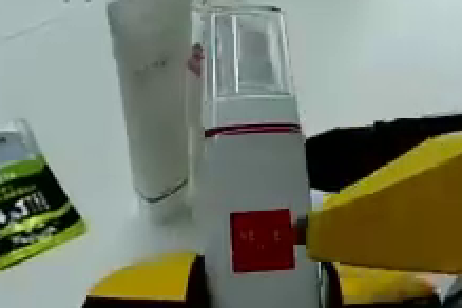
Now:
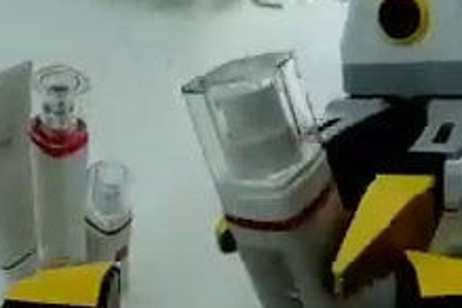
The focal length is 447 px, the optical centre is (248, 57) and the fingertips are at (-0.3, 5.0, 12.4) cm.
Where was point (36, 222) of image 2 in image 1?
[189, 155]
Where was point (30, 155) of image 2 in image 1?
[186, 83]
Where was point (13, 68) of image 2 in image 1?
out of view
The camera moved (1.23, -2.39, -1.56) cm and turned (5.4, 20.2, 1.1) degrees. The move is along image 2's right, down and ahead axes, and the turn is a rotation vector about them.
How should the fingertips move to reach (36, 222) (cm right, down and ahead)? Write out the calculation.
Match in image 1: (189, 155)
Lens distortion: too large to triangulate
Depth by eye ~ 31.3 cm
Right of the camera ~ -17.0 cm
Down from the camera ~ 13.3 cm
From the fingertips = (right, down, depth) - fingertips = (-17.0, 13.3, 31.3) - (-0.3, 5.0, 12.4) = (-16.7, 8.3, 18.9) cm
Would the fingertips close on that exact spot? no
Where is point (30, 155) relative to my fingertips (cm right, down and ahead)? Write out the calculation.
Match in image 1: (186, 83)
Lens distortion: too large to triangulate
Depth by eye ~ 27.3 cm
Right of the camera ~ -14.8 cm
Down from the camera ~ 6.6 cm
From the fingertips = (right, down, depth) - fingertips = (-14.8, 6.6, 27.3) - (-0.3, 5.0, 12.4) = (-14.5, 1.6, 14.9) cm
Would the fingertips close on that exact spot? no
